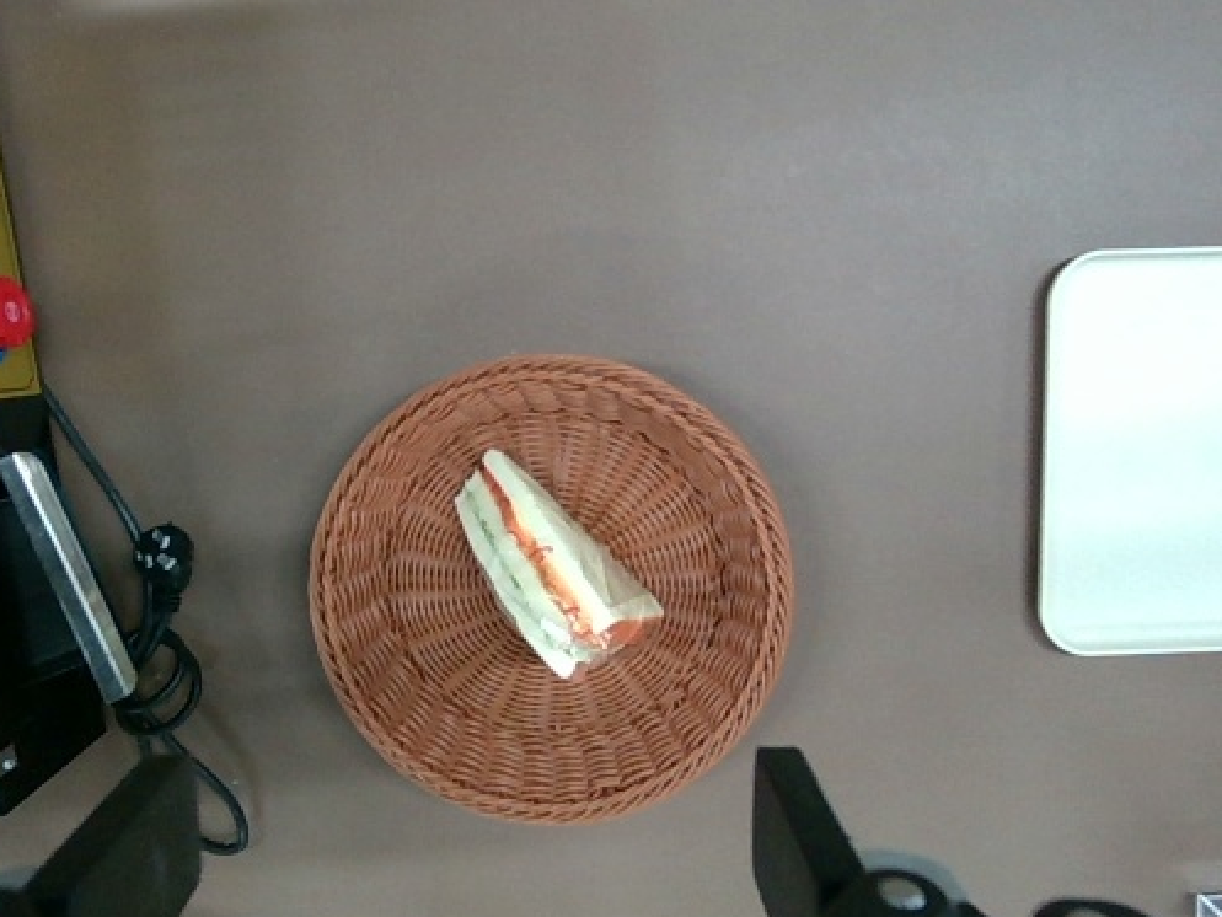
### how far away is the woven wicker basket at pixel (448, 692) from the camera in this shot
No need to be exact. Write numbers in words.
Sixty-three centimetres

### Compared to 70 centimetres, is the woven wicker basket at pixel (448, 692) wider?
No

